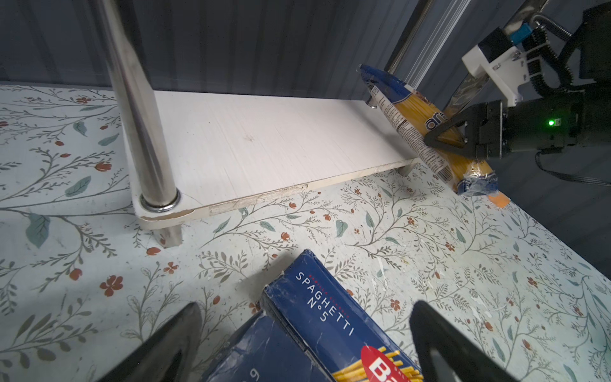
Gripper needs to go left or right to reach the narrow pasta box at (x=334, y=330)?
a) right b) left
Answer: a
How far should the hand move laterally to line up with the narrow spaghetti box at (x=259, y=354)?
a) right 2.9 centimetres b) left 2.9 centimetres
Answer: b
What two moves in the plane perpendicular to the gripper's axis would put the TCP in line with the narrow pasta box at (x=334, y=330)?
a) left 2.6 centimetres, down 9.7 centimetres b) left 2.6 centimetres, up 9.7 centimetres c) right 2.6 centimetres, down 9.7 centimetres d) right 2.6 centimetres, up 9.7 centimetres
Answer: c
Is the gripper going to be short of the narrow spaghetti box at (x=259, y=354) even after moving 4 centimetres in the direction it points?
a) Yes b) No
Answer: b
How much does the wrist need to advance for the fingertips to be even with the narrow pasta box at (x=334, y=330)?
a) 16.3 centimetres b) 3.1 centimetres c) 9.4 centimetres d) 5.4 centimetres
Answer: d
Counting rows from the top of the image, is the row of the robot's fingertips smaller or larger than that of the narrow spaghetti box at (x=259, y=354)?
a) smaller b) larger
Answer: a
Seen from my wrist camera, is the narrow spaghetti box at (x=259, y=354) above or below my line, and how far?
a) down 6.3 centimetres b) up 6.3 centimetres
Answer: a
